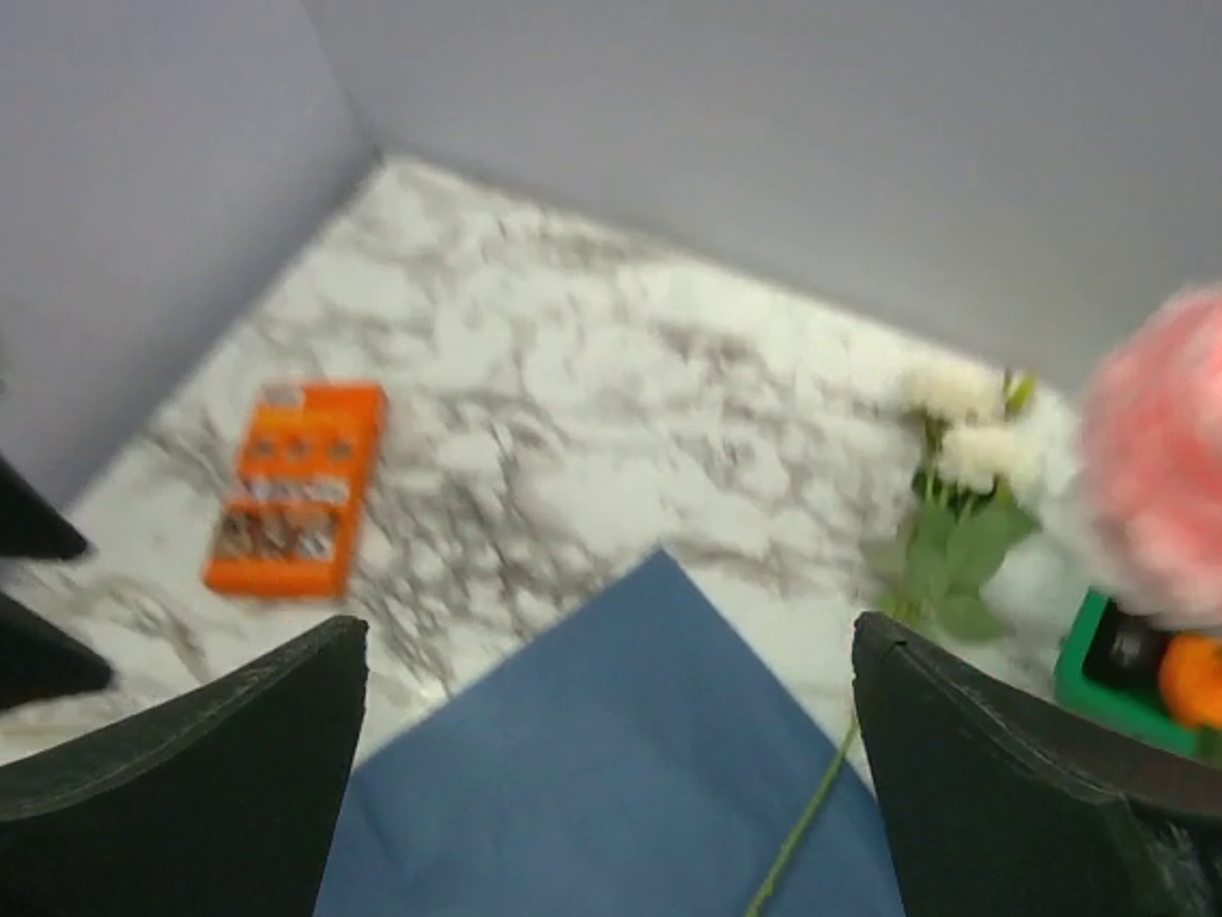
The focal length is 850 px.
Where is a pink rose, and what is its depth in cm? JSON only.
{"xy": [1201, 442], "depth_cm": 15.4}
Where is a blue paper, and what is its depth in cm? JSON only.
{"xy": [551, 855], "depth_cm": 52.7}
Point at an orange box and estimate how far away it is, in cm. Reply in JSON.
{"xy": [306, 457], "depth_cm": 64.7}
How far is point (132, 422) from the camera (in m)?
0.733
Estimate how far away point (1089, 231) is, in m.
0.528
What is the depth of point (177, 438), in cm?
69.9
